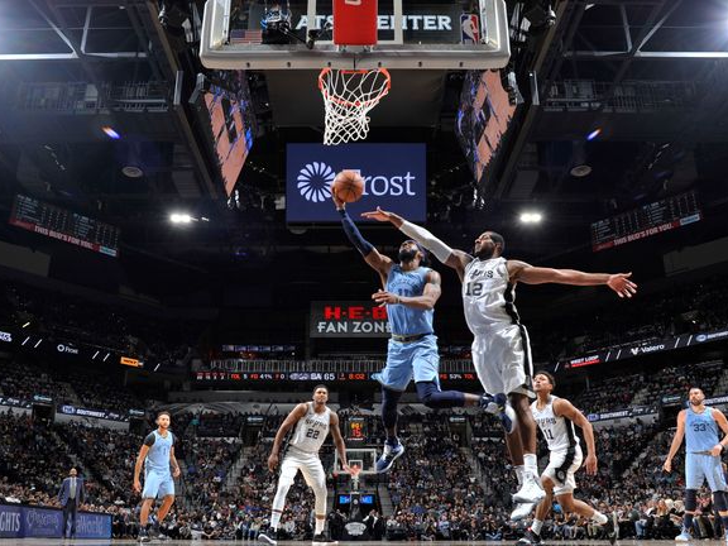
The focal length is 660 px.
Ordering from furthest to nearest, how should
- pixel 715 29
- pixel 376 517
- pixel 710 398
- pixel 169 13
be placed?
pixel 710 398
pixel 376 517
pixel 715 29
pixel 169 13

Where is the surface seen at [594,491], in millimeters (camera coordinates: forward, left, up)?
(25916, -8976, -8494)

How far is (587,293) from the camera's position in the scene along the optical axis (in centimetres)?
3620

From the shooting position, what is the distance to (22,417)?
26955mm

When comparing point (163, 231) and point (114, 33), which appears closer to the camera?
point (114, 33)

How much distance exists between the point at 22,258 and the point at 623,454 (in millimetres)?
28740

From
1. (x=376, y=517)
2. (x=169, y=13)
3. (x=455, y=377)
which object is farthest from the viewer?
(x=455, y=377)

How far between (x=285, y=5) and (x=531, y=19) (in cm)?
554

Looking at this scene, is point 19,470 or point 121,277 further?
point 121,277

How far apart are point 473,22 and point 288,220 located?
10053 millimetres

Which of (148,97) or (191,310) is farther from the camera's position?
(191,310)

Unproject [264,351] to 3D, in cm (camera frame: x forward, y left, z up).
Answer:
(3795, 573, -455)

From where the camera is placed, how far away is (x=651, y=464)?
1022 inches

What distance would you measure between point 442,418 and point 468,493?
7.86m

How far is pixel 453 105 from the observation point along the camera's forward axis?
20.1 meters

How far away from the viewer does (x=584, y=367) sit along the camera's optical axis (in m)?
33.9

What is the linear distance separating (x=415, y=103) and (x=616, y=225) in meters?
9.98

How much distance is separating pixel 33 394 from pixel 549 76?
2564 cm

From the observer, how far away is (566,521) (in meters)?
19.4

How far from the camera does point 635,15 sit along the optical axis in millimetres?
15955

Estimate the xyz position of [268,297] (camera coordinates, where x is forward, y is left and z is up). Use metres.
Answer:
(37.74, 5.48, -1.41)

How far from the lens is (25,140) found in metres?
18.0

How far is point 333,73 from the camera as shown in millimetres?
12443
